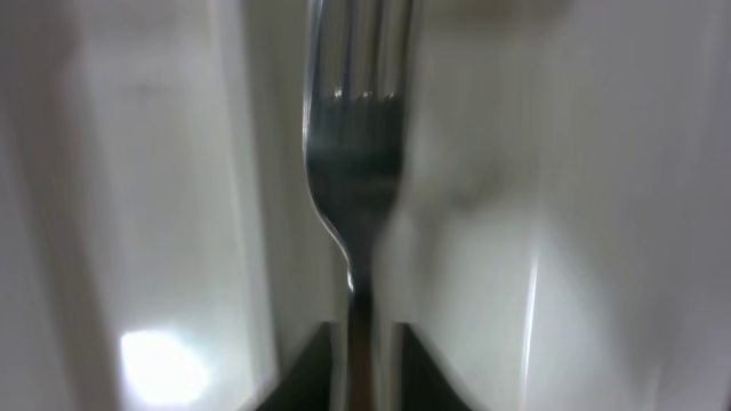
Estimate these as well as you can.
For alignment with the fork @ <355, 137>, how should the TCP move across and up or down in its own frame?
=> left by 0.2 centimetres, then up by 4.2 centimetres
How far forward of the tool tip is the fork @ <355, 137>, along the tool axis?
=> 4.0 centimetres
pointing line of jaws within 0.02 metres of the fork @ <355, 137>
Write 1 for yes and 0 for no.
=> 0
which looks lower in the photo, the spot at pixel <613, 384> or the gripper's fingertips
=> the spot at pixel <613, 384>
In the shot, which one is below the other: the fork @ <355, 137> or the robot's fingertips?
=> the robot's fingertips
